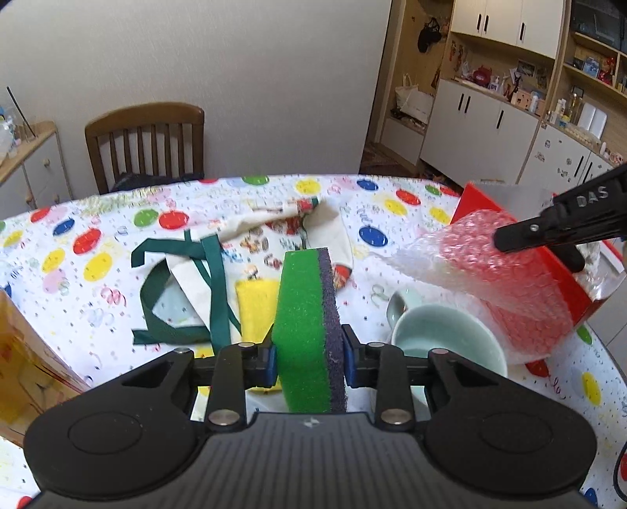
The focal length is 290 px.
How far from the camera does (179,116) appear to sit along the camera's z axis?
2.660 ft

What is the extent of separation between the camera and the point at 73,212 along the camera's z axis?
1.124 ft

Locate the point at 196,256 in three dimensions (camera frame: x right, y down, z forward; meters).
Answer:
(-0.100, -0.004, 0.245)

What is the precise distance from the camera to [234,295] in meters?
0.235

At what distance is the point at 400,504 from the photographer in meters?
0.035

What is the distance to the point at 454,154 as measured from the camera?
207.3cm

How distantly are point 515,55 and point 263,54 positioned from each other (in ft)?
6.798

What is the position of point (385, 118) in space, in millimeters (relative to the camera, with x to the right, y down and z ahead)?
(793, -1511, 2769)

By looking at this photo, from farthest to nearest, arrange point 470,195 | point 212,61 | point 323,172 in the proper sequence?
point 323,172, point 212,61, point 470,195

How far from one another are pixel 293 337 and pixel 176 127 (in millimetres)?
1000

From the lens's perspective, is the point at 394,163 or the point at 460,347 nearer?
the point at 460,347

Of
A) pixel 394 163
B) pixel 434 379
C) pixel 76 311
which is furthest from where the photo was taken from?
pixel 394 163

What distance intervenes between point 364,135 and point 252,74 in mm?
582

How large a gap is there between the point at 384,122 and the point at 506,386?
3.222 metres

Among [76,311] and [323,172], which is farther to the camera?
[323,172]

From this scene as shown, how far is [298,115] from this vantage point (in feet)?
3.492

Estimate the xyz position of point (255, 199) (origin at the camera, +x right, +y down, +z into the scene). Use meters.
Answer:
(-0.078, -0.088, 0.410)

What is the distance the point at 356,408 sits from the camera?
20.1 centimetres

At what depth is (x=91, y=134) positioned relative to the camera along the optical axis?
72.8 centimetres

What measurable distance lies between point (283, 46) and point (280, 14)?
13.4cm

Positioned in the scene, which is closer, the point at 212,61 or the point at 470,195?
the point at 470,195

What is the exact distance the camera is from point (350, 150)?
1.264 m

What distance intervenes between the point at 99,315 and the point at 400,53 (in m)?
3.179
